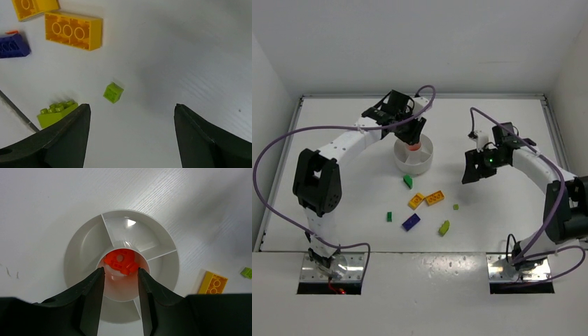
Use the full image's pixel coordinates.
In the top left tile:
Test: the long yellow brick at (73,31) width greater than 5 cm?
no
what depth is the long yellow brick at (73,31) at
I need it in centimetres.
23.9 cm
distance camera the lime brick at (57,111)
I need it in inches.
11.1 in
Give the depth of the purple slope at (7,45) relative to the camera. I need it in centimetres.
30.1 cm
